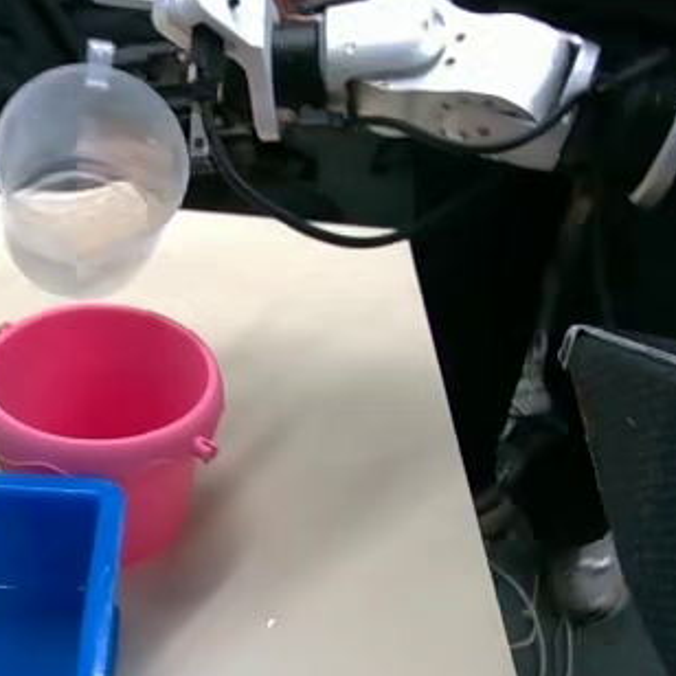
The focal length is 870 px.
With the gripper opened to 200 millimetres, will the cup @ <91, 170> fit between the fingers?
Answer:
yes
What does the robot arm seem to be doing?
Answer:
Holding a cup, perhaps to pour
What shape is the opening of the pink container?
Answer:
Round
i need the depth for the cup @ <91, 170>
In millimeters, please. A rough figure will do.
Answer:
~411 millimetres
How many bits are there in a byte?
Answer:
Eight
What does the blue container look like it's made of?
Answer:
Plastic
